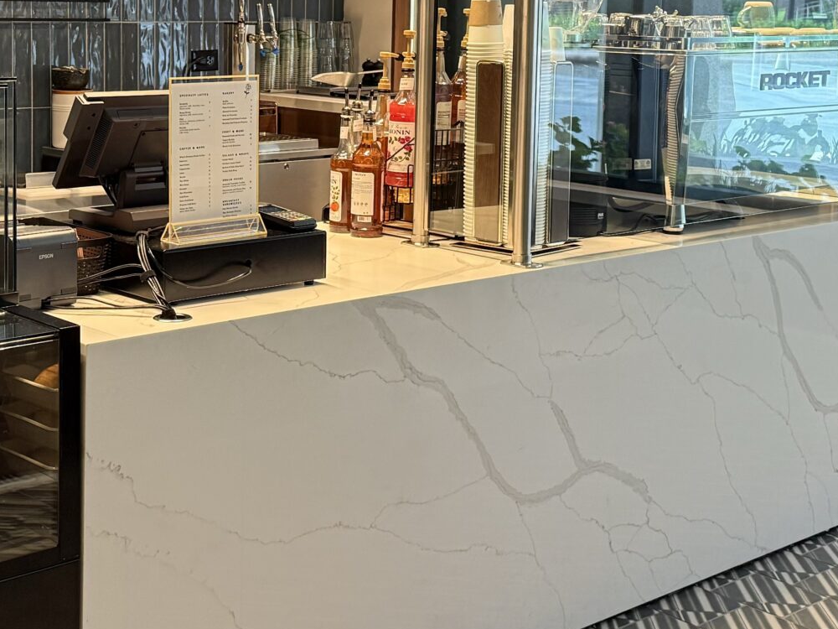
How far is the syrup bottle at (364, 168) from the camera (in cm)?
372.5
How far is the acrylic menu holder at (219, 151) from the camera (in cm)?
299.6
